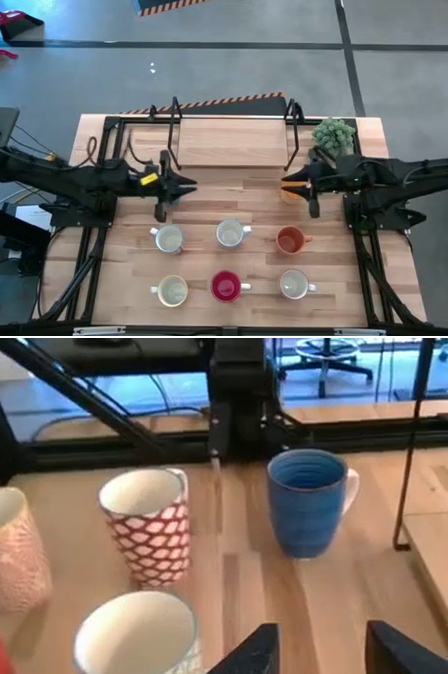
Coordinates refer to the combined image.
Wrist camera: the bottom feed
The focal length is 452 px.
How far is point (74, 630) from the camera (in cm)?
45.3
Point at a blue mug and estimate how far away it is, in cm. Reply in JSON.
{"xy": [307, 501], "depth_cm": 45.6}
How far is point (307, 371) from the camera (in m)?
3.380
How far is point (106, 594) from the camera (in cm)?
48.9
